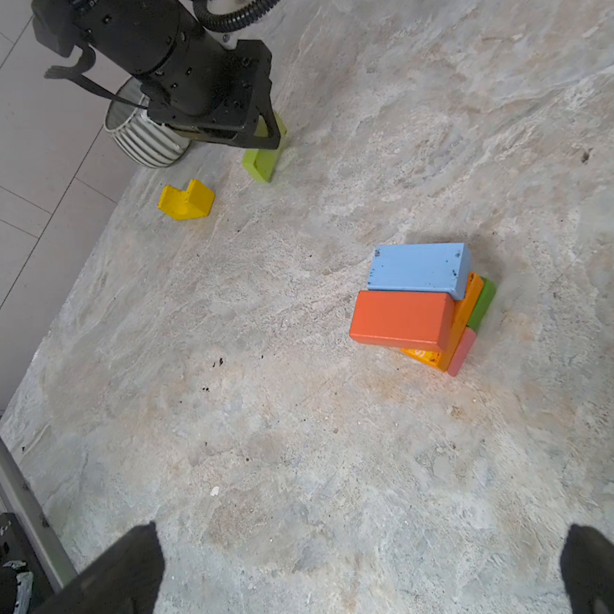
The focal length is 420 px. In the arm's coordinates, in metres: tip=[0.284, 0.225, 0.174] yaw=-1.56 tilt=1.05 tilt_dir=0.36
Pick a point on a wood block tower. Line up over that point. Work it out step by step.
Wood block tower: at (419, 304)
Where the gripper would land: (508, 548)
Offset right in the image: about -0.021 m
Offset up in the image: about 0.117 m
Image right, in the arm's axes = (cos(yaw), sin(yaw)) = (cos(-1.56), sin(-1.56)) = (0.011, -1.000)
Image up, in the arm's axes = (-sin(yaw), cos(yaw)) = (1.000, 0.011)
Move = offset right * image right + offset up * image up = -0.021 * (0.011, -1.000) + 0.117 * (1.000, 0.011) = (0.117, 0.022) m
New position = tip + move = (0.284, 0.225) + (0.117, 0.022) = (0.401, 0.247) m
Length of the move = sqrt(0.117^2 + 0.022^2) = 0.119 m
Already lined up (within 0.02 m)? 0.119 >= 0.02, so no
